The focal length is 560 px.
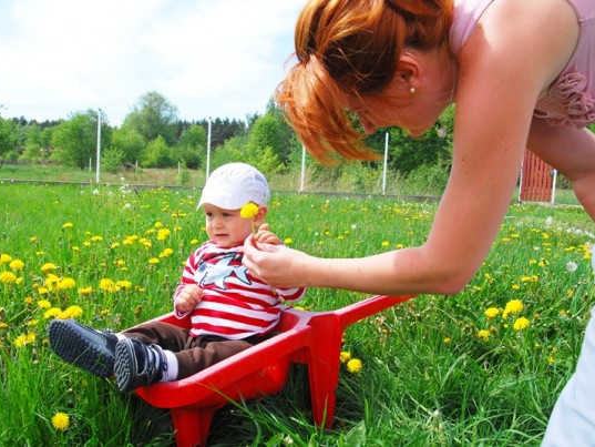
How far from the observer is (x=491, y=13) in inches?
38.0

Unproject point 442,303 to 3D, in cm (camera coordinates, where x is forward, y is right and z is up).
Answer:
(235, 61, -33)

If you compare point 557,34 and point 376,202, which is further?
point 376,202

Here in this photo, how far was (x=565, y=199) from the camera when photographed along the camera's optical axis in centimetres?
1653

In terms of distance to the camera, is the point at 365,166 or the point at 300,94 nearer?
the point at 300,94

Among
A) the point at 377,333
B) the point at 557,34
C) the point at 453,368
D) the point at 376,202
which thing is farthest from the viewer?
the point at 376,202

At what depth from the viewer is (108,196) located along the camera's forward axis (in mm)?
5562

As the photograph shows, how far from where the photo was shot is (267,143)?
59.4ft

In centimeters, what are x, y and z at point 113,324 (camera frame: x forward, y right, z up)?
(188, -62, -34)

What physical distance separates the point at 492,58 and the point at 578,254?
3.02 m

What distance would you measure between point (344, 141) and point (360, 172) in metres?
14.3

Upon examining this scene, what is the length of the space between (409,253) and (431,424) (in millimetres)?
584

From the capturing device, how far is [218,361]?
1685 millimetres

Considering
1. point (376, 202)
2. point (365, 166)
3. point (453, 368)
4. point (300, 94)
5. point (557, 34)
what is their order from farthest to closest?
1. point (365, 166)
2. point (376, 202)
3. point (453, 368)
4. point (300, 94)
5. point (557, 34)

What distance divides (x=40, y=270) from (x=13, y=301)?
43cm

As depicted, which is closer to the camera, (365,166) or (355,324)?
(355,324)

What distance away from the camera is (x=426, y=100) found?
3.70 ft

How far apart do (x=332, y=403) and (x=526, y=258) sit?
198cm

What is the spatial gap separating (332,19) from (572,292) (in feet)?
6.06

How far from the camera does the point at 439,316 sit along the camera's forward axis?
2242 mm

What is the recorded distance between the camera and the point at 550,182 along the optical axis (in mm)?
16881

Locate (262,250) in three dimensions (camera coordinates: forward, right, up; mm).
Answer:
(1377, -88, -66)

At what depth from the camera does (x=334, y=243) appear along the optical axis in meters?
3.53
